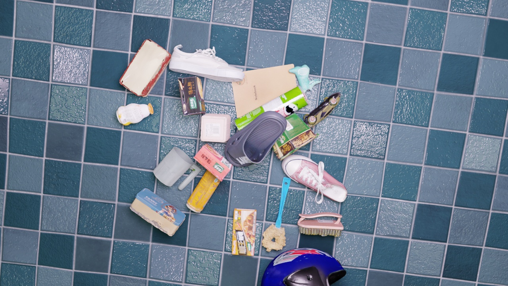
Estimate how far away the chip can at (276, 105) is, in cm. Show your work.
Opposite edges: (238, 129), (304, 94)
Real size across the line of sight ~ 23.8 cm
Apparent size = sqrt((304 - 238)**2 + (129 - 94)**2) = 75 px
Focal length ~ 360 px
Depth = focal length * real size / apparent size = 360 * 23.8 / 75 = 114.2 cm
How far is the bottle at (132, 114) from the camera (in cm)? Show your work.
Opposite edges: (117, 117), (153, 107)
Real size across the line of sight ~ 11.9 cm
Apparent size = sqrt((153 - 117)**2 + (117 - 107)**2) = 37 px
Depth = focal length * real size / apparent size = 360 * 11.9 / 37 = 115.8 cm
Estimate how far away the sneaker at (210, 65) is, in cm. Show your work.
Opposite edges: (170, 58), (244, 74)
Real size across the line of sight ~ 23.7 cm
Apparent size = sqrt((244 - 170)**2 + (74 - 58)**2) = 76 px
Depth = focal length * real size / apparent size = 360 * 23.7 / 76 = 112.3 cm
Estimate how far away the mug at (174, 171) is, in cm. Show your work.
Opposite edges: (189, 157), (163, 184)
Real size across the line of sight ~ 12.1 cm
Apparent size = sqrt((189 - 163)**2 + (184 - 157)**2) = 37 px
Depth = focal length * real size / apparent size = 360 * 12.1 / 37 = 117.7 cm
